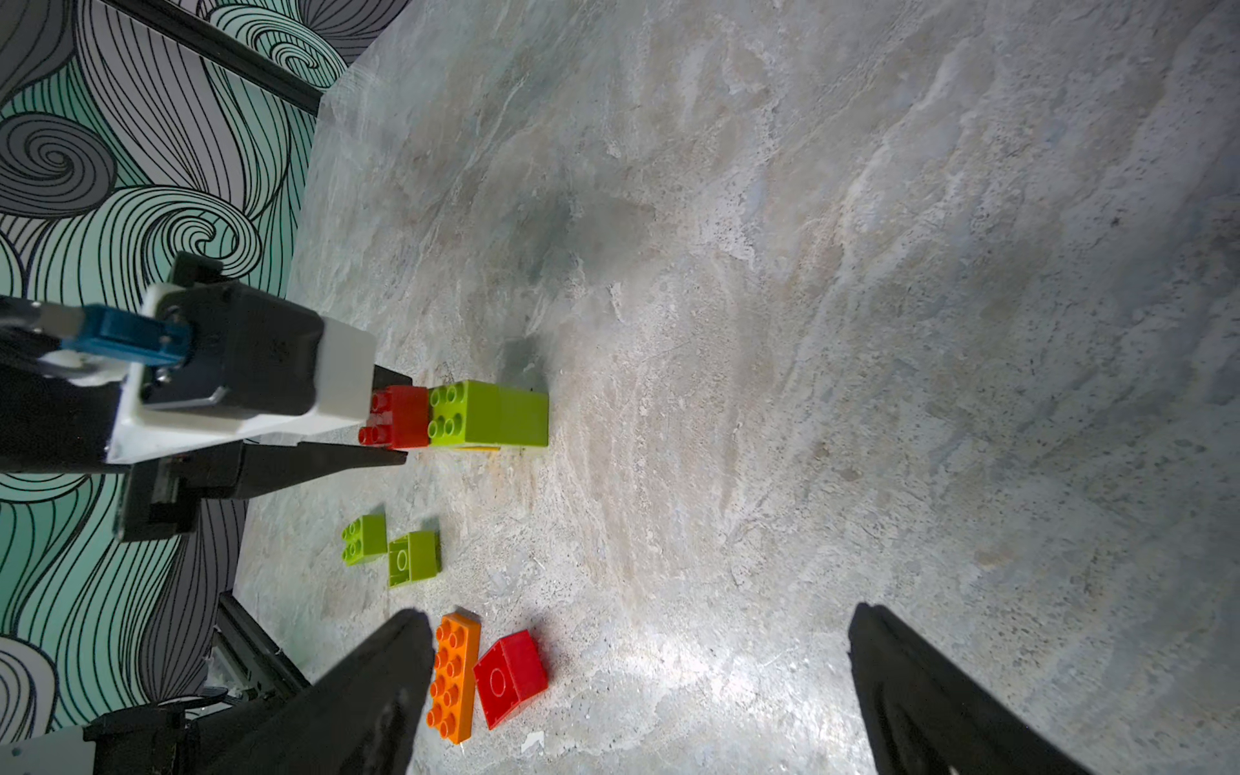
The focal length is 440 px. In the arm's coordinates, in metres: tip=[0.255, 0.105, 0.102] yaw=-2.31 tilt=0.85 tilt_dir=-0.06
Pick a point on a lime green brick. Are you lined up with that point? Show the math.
Lime green brick: pixel (480, 413)
Going straight down, the gripper lands at: (780, 555)
Offset right in the image ≈ -0.140 m
Offset up in the image ≈ 0.057 m
Image right, in the arm's axes = (cos(yaw), sin(yaw)) = (cos(-2.31), sin(-2.31)) = (-0.674, -0.739)
Image up, in the arm's axes = (-sin(yaw), cos(yaw)) = (0.739, -0.674)
Move = offset right · image right + offset up · image up = -0.140 · (-0.674, -0.739) + 0.057 · (0.739, -0.674) = (0.136, 0.065) m
Target = tip + move = (0.255, 0.105) + (0.136, 0.065) = (0.391, 0.170) m
Distance to move = √(0.136² + 0.065²) = 0.151 m
Lined up (within 0.02 m)? 0.151 ≥ 0.02, so no
